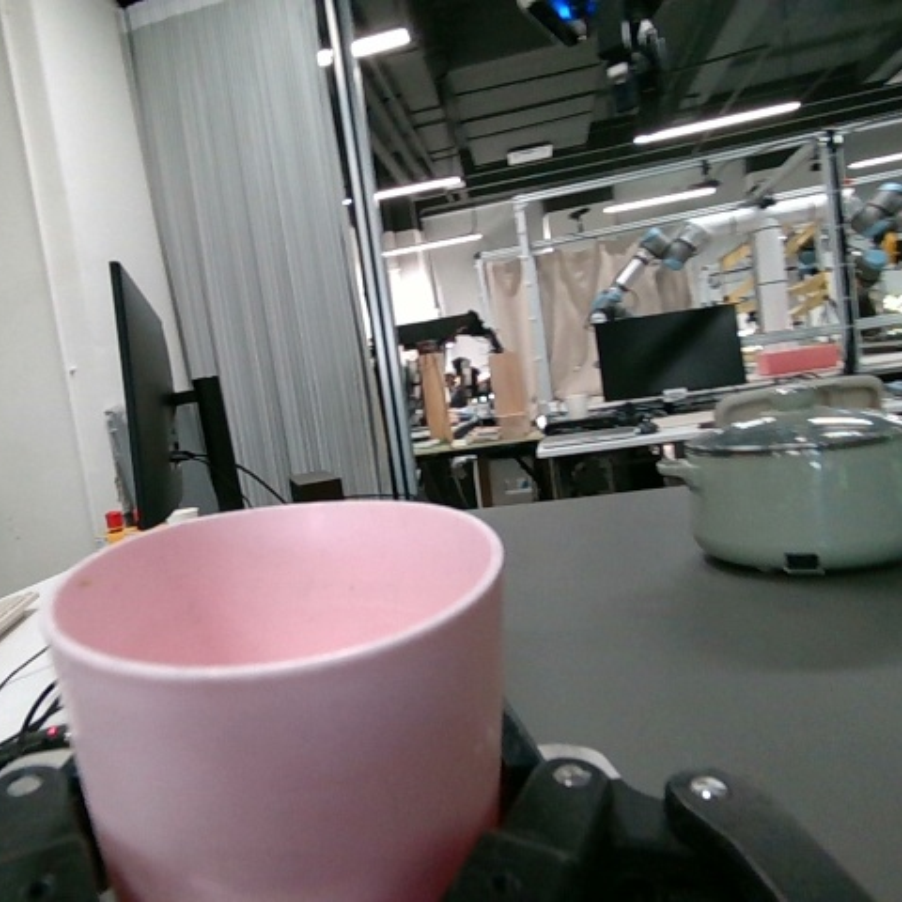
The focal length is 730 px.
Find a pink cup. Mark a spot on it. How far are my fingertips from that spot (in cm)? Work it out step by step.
Where the fingertips would meet: at (323, 734), depth ≈ 16.4 cm
Pink cup: at (280, 671), depth ≈ 7.8 cm
Ahead = object depth - fingertip depth = 7.8 - 16.4 = -8.6 cm
Right of the fingertips ≈ 0.1 cm
Down from the fingertips ≈ -3.9 cm
Straight-line distance = √(ahead² + right² + down²) = √((-8.6)² + 0.1² + (-3.9)²) = 9.4 cm
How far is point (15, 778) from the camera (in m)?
0.117
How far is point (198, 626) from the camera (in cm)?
13.0
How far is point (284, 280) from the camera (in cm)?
270.9
